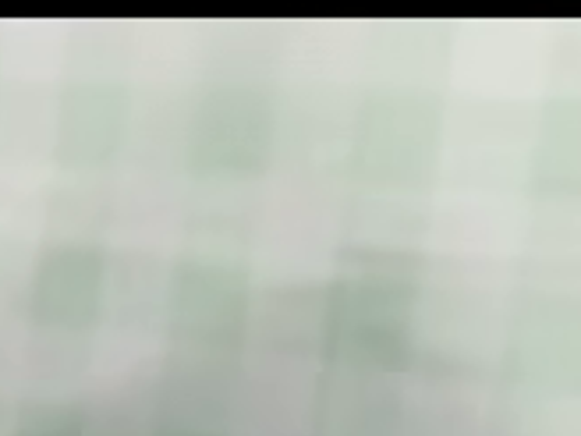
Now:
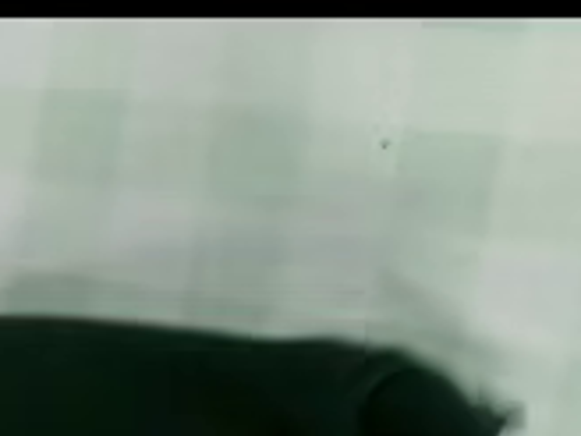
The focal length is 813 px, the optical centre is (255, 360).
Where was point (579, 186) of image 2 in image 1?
out of view
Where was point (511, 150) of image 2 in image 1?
out of view
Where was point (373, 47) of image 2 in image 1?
out of view
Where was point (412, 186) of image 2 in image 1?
out of view
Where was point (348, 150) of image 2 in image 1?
out of view
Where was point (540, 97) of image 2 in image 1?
out of view
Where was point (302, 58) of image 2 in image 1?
out of view
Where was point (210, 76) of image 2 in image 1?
out of view
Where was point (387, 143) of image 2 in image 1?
out of view
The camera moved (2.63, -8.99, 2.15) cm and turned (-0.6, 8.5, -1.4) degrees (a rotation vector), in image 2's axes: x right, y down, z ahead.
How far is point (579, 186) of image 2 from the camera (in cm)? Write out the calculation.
In image 1: out of view, so can't triangulate
Depth: about 31.4 cm
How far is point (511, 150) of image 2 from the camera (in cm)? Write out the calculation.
In image 1: out of view, so can't triangulate
Depth: about 32.0 cm
